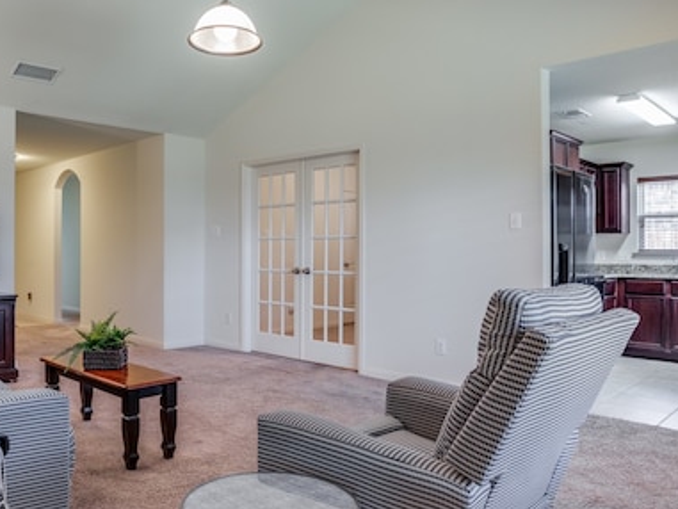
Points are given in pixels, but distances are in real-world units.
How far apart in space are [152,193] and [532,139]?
3.93 meters

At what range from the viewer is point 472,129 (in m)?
4.63

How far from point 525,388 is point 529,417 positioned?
0.37 feet

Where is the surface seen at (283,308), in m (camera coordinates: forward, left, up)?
(5.98, 0.56, -0.54)

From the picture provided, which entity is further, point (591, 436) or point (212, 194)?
point (212, 194)

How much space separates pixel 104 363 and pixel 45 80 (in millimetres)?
3005

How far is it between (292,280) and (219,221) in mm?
1144

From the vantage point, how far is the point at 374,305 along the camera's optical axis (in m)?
5.11

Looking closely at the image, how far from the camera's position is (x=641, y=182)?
712 cm

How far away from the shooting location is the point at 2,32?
13.7 feet

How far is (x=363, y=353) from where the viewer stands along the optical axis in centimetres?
518

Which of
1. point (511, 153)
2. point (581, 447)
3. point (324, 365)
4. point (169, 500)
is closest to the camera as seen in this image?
point (169, 500)

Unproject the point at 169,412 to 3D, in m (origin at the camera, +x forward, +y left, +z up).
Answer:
(2.93, 0.84, -0.79)

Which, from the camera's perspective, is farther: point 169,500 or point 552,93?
point 552,93

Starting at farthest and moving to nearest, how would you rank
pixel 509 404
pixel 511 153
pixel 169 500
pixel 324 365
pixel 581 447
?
pixel 324 365
pixel 511 153
pixel 581 447
pixel 169 500
pixel 509 404

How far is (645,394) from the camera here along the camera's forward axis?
192 inches

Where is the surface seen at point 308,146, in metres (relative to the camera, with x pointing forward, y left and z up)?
(5.59, 0.29, 0.98)

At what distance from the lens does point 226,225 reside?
20.8 feet

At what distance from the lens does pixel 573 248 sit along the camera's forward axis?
5134mm

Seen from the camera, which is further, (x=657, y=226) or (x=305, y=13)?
(x=657, y=226)

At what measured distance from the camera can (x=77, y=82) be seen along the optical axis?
5.04m

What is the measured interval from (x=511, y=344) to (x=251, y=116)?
5.00 meters

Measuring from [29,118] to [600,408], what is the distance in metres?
5.37
